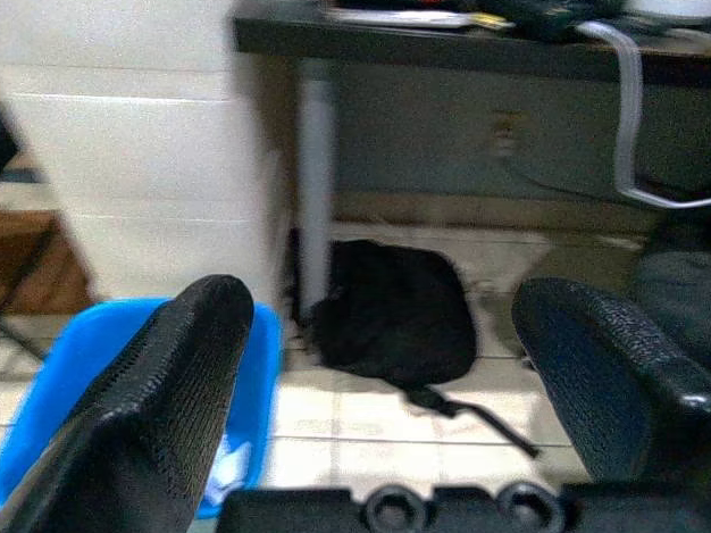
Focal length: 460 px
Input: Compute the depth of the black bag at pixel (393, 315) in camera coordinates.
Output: 93.9 cm
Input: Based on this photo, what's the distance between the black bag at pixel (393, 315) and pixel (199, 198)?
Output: 47.7 cm
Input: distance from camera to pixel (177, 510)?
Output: 6.9 cm
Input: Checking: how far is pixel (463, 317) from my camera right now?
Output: 95.6 cm
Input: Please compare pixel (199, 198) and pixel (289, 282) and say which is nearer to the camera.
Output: Pixel (199, 198)
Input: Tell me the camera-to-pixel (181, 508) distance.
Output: 7.0 cm
